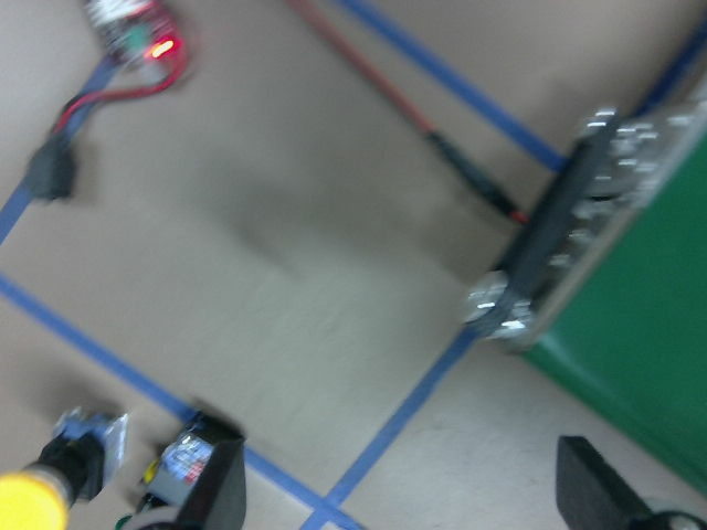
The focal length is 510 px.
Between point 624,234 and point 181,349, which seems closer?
point 624,234

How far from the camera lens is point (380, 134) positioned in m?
0.276

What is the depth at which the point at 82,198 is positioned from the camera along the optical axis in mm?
277

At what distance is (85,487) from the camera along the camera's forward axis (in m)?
0.249

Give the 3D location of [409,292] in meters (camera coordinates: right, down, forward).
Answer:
(0.029, 0.014, 0.286)

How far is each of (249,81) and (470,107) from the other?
4.66 inches

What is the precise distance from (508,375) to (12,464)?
0.292m

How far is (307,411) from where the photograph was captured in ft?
0.965

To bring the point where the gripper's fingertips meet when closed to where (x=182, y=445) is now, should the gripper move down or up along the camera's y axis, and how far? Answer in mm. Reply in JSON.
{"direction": "down", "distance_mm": 36}

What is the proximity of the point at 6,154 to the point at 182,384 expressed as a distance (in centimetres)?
15.7

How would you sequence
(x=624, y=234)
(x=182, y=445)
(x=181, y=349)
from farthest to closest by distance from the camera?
(x=181, y=349)
(x=182, y=445)
(x=624, y=234)

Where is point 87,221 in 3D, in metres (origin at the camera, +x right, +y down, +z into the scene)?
(-0.146, -0.025, 0.279)

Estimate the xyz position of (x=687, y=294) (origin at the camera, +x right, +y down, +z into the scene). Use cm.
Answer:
(14.0, 1.1, 21.5)

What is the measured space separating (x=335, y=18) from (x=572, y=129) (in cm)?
14.0

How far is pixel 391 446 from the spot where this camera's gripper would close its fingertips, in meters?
0.145

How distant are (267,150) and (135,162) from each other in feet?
0.235

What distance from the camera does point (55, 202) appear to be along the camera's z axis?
27.7 cm

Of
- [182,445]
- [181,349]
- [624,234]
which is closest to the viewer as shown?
[624,234]

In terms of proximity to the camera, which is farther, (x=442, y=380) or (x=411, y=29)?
(x=442, y=380)

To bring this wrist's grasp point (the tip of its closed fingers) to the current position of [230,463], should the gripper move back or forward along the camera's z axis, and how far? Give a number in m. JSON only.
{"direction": "back", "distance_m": 0.028}

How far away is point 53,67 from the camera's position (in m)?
0.269

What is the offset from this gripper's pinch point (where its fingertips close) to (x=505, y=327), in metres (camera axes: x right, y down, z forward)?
(0.051, -0.032, 0.059)

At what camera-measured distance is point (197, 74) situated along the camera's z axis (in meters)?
0.270

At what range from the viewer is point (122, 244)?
0.281 meters

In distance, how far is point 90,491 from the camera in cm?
25.4

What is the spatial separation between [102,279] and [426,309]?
18.1 cm
